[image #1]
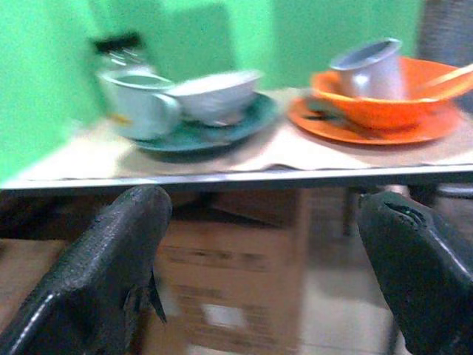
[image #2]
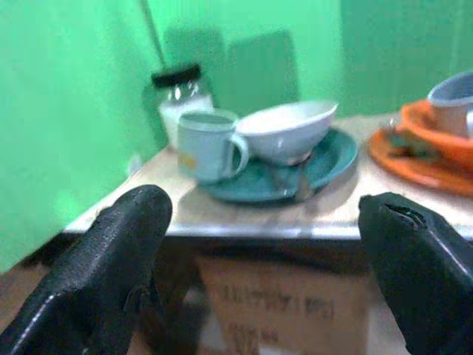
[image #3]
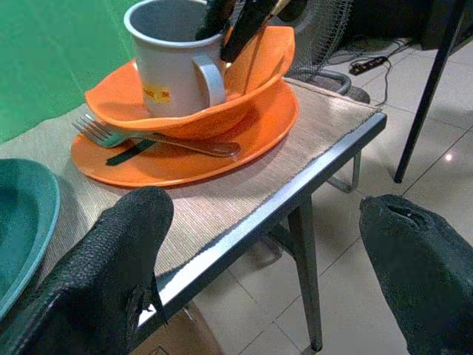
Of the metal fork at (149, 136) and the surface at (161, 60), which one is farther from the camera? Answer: The metal fork at (149, 136).
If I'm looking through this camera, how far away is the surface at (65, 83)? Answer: 373 mm.
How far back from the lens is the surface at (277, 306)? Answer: 797 mm.
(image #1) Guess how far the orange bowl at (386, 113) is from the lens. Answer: 333 mm.
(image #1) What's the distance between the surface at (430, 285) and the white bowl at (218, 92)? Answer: 362 mm.
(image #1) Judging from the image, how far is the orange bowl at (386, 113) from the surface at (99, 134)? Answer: 458 mm.
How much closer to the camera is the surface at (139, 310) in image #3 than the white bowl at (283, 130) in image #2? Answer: 279 mm.
